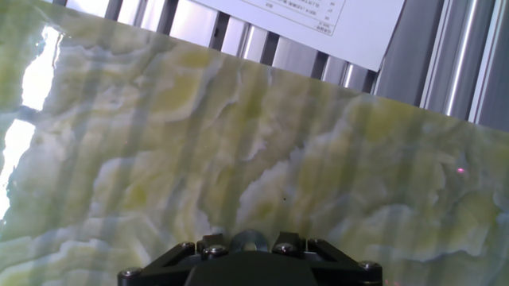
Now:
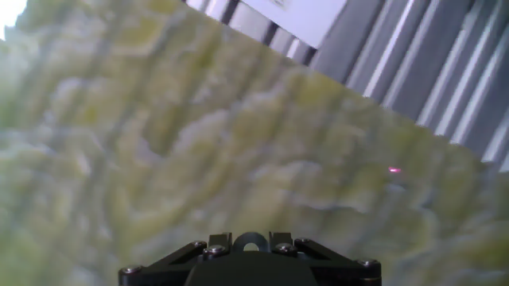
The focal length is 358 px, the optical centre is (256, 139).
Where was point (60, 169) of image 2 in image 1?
[113, 261]
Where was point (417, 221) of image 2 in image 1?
out of view
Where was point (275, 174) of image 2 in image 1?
[357, 226]
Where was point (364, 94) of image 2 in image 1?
[444, 114]
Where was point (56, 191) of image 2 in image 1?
out of view
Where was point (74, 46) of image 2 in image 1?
[109, 121]
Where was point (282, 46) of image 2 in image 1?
[336, 76]
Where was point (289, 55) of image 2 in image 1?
[345, 85]
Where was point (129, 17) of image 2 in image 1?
[162, 79]
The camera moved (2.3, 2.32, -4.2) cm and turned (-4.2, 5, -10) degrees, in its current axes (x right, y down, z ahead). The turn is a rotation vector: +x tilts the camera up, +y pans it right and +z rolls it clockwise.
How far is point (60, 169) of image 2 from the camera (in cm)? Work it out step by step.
In image 1: (113, 261)
Lens distortion: small
Corrected for the turn = (113, 261) rotated by (4.2, -5, 10) degrees = (61, 207)
Shift in y = 207 - 169 = 38 px
Pixels from centre = 207 - 139 = 68 px
Depth = (focal length × move down - pixels from centre × move ahead) / shift = (358 × 2.32 - 68 × (-4.2)) / 38 = (830.56 - (-285.6)) / 38 = 1116.16 / 38 = 29.4 cm
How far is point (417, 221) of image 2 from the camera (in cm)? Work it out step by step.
In image 1: out of view, so can't triangulate
Depth ≈ 33.4 cm
